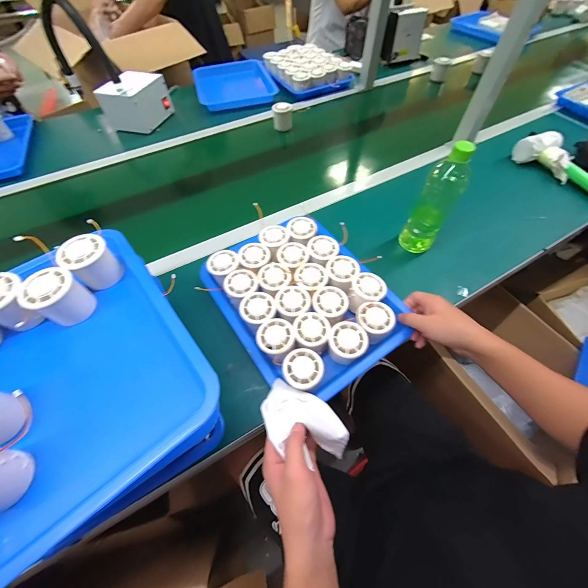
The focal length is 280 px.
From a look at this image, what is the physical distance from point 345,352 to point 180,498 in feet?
1.744

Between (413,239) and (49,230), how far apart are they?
1.296m

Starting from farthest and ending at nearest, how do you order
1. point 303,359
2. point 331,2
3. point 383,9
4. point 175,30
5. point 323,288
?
point 331,2 > point 175,30 > point 383,9 > point 323,288 > point 303,359

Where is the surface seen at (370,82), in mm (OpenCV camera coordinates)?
(268, -740, 965)

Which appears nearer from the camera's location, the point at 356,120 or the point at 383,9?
the point at 383,9

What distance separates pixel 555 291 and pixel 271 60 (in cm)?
133.1

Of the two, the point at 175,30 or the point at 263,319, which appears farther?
the point at 175,30

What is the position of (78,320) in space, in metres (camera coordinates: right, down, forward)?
(-0.279, 0.034, 0.357)

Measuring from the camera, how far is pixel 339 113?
1.023 metres

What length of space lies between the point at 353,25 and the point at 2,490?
1.539 m

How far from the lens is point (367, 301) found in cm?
45.0

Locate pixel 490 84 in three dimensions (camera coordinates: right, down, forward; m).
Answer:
(0.466, -0.495, 0.652)

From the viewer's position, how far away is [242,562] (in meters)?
0.704

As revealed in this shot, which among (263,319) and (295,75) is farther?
(295,75)

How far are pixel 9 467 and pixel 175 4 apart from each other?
1571 mm

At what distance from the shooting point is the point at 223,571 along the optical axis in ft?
2.212

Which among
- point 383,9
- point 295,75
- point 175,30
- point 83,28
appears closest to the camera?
point 83,28

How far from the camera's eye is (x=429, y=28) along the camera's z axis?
1648mm

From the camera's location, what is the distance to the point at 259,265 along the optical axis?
497 mm

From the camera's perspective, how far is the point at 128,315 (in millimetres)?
437

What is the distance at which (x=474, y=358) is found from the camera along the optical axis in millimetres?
398

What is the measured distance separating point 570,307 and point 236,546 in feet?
4.242

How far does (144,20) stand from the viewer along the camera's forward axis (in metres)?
1.125
